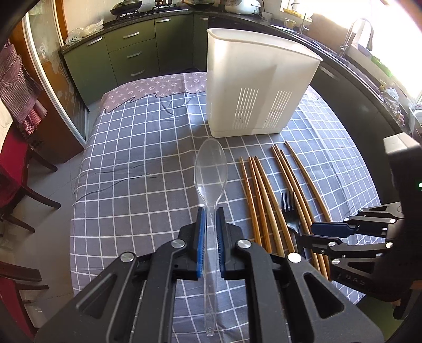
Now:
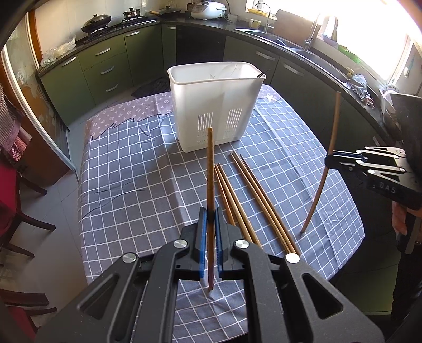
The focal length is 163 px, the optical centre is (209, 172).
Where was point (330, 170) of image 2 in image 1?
[367, 184]
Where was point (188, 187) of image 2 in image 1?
[214, 181]
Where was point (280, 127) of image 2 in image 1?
[322, 127]
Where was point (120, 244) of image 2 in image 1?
[114, 240]
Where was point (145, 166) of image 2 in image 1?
[161, 148]
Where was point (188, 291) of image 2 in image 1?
[194, 314]
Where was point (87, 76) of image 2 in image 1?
[113, 59]
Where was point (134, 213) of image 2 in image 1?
[139, 205]
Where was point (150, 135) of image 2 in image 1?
[173, 113]
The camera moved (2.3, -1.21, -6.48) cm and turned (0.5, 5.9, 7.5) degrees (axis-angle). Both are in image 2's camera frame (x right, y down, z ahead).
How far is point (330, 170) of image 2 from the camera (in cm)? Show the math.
In image 1: (367, 184)
Lens distortion: too large to triangulate
Estimated depth ≈ 33.2 cm
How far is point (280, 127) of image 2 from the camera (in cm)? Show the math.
In image 1: (322, 127)
Lens distortion: too large to triangulate
Estimated depth ≈ 38.5 cm
